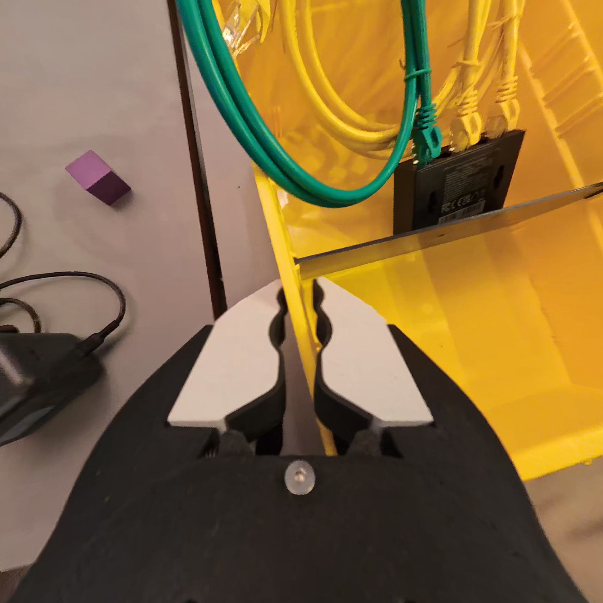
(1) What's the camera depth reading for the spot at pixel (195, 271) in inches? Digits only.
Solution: 8.3
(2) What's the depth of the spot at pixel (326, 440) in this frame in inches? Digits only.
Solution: 4.8
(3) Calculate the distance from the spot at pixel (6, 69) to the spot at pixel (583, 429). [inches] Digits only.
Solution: 20.5
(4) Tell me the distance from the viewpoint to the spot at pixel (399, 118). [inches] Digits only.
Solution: 8.6
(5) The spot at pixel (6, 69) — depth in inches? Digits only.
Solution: 8.9
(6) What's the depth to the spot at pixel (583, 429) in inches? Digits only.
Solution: 5.9
